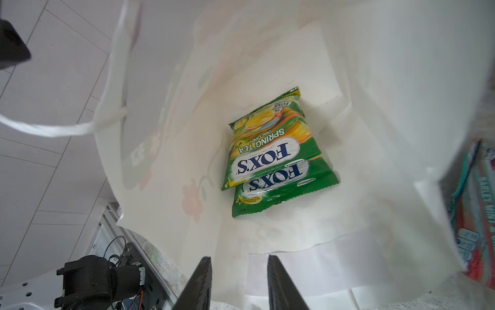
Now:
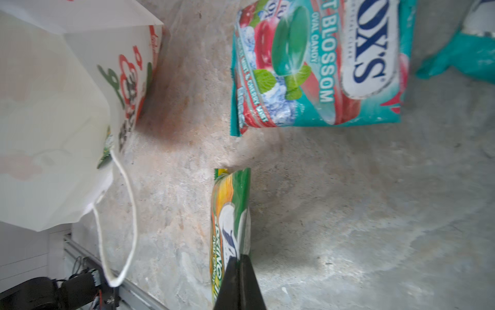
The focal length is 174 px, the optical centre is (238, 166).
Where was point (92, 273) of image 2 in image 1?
[139, 268]
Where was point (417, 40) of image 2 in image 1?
out of view
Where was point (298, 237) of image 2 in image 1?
out of view
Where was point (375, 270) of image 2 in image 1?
out of view
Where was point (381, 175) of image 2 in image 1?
out of view
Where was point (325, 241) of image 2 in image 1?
out of view
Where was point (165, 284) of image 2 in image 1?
out of view
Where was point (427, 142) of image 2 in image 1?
out of view
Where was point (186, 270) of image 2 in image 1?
out of view
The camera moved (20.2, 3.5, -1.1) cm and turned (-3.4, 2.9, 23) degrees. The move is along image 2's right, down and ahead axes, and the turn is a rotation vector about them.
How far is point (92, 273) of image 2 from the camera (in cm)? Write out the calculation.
In image 1: (139, 268)
Lens distortion: small, but non-square pixels can throw off triangulation
Estimated depth ≈ 42.6 cm
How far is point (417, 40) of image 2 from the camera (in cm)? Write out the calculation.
In image 1: out of view, so can't triangulate
Estimated depth ≈ 13.1 cm
